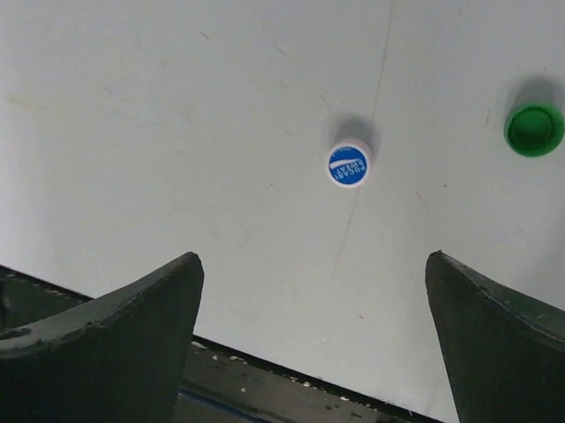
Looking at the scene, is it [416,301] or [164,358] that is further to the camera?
[416,301]

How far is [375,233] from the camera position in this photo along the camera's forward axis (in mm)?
273

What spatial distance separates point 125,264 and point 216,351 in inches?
4.32

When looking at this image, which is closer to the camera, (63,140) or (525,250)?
(525,250)

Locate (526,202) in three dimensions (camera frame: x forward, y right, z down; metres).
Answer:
(0.235, 0.152, -0.006)

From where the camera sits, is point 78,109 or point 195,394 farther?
point 195,394

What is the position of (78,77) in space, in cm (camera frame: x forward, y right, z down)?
(30.9, -15.2, -10.1)

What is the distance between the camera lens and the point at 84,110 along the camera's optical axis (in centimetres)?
31.7

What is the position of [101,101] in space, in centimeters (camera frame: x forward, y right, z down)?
(31.0, -13.6, -8.3)

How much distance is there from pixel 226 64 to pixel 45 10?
14.6 centimetres

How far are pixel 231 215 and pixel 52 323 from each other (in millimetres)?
216

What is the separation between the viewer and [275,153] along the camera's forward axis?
0.278 meters

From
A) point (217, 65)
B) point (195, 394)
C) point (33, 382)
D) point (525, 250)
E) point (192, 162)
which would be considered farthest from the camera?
point (195, 394)

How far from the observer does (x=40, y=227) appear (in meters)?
0.371

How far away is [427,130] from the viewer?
24.1 centimetres

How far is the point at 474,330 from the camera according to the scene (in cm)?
9.9

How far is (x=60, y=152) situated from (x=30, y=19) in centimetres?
9.9

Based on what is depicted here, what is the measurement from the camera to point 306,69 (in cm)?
25.4

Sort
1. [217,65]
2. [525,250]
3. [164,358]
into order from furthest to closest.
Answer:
[217,65] → [525,250] → [164,358]

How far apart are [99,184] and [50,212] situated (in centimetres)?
6.4

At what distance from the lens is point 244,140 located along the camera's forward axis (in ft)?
0.926

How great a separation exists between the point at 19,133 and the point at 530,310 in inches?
15.21

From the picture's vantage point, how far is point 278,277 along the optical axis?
30.9 cm
